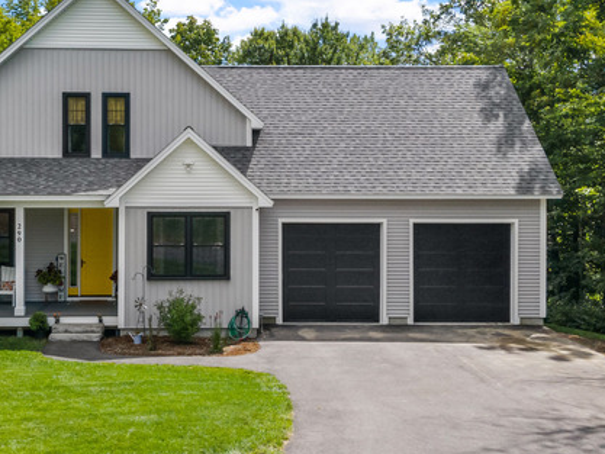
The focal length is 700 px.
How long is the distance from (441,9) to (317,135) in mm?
22914

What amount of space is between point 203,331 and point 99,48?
719 cm

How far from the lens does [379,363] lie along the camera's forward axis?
1289cm

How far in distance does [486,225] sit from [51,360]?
10141mm

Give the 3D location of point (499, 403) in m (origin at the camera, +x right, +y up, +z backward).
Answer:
(2.76, -2.49, -10.54)

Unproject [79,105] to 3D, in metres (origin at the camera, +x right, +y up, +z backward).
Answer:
(-5.42, 2.95, -16.19)

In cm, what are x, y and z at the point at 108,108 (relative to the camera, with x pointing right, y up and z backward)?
(-472, 288, -1630)

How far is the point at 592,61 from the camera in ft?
70.7

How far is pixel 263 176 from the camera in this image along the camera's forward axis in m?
16.3

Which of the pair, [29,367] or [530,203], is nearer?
[29,367]

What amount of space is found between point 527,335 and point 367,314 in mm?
3422

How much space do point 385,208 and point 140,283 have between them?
5.86 m

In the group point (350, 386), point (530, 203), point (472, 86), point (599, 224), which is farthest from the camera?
point (599, 224)

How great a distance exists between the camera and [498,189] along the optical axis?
54.2 feet

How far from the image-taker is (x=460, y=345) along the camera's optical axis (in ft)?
48.3

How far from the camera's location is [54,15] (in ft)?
51.4

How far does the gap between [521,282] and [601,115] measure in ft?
19.5

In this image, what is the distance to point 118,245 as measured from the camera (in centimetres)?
1457

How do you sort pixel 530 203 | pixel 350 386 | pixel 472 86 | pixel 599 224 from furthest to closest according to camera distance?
pixel 599 224 > pixel 472 86 > pixel 530 203 > pixel 350 386

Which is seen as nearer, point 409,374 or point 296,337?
point 409,374

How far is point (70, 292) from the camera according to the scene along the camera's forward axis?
16.2 meters

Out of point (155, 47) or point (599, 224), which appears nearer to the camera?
point (155, 47)

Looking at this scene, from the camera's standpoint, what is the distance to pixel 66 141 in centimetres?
1617
